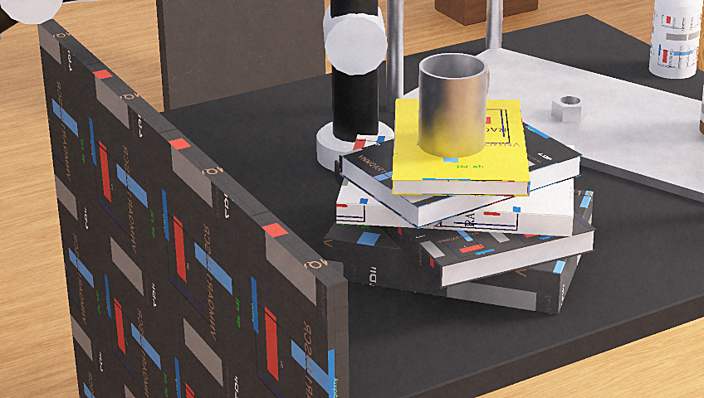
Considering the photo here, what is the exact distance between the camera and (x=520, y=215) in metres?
1.462

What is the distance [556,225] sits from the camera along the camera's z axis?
1.462 m

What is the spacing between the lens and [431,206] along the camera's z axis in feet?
4.706

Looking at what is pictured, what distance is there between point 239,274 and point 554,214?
12.16 inches

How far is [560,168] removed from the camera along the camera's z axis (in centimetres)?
151.1

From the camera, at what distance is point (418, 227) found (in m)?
1.434

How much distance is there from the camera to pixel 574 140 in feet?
5.897

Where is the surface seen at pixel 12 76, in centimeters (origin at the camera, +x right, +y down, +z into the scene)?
(-80.2, -29.0, 358.3)

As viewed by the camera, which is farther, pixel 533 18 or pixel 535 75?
pixel 533 18

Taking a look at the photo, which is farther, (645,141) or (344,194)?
(645,141)

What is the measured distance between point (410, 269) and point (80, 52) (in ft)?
1.559

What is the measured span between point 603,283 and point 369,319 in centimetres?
24.5

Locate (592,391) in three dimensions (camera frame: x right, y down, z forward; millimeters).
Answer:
(383, 308, 2416)

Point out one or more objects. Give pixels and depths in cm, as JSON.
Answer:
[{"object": "mug", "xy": [452, 104], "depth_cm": 145.1}]

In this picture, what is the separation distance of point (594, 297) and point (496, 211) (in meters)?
0.138

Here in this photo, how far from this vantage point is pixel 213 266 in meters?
1.464

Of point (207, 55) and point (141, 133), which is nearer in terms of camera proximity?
point (141, 133)

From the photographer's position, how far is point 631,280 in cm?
153.1
